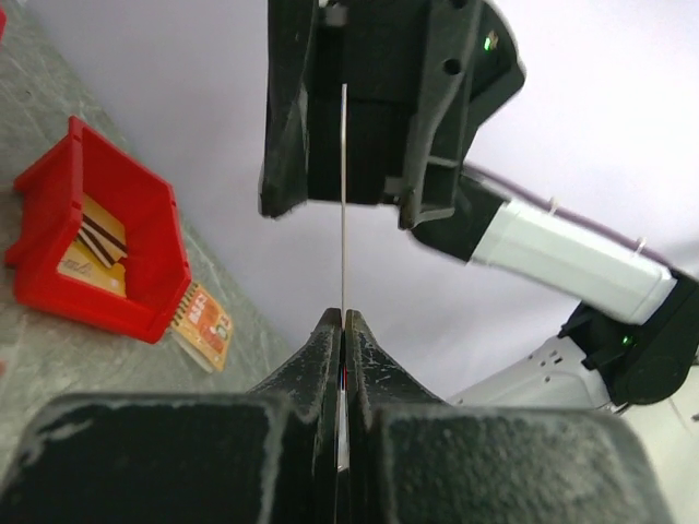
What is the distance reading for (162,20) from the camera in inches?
24.30

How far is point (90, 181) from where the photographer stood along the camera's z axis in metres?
0.423

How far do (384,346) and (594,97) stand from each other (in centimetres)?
49.8

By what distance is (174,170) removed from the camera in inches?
26.45

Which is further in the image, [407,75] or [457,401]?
[457,401]

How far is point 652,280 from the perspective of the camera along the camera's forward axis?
1.138 ft

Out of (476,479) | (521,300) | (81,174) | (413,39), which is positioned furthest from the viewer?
(521,300)

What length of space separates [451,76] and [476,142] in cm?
48.9

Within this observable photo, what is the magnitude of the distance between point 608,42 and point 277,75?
60.7 cm

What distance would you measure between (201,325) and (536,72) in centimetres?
56.4

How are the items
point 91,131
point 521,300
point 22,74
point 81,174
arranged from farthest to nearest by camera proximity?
point 521,300 → point 22,74 → point 91,131 → point 81,174

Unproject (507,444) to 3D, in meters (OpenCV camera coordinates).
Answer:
(0.012, 0.013, 0.032)

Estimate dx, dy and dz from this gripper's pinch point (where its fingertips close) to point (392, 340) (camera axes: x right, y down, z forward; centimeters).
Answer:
(7.5, 11.1, 58.9)

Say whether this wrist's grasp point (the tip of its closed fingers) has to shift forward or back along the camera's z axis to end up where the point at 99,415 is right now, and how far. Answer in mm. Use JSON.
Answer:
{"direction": "back", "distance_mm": 116}

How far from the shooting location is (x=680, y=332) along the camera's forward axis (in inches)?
13.99

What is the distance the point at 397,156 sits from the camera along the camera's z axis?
0.210m

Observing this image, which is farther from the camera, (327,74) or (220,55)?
(220,55)

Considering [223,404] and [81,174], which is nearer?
[223,404]

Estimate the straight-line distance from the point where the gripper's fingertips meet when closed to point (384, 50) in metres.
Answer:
0.128

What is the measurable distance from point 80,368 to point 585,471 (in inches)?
15.22

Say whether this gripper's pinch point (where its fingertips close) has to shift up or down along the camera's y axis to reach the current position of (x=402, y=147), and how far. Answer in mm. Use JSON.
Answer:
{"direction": "up", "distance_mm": 76}

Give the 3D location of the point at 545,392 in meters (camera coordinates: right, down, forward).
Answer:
(0.183, 0.119, 0.395)

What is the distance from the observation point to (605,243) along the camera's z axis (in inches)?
13.51

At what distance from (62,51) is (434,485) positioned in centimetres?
81.8

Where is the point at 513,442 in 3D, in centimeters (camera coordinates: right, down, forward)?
(1.2, 1.3, 3.2)

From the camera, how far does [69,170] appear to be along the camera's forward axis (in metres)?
0.339

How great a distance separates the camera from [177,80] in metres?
0.637
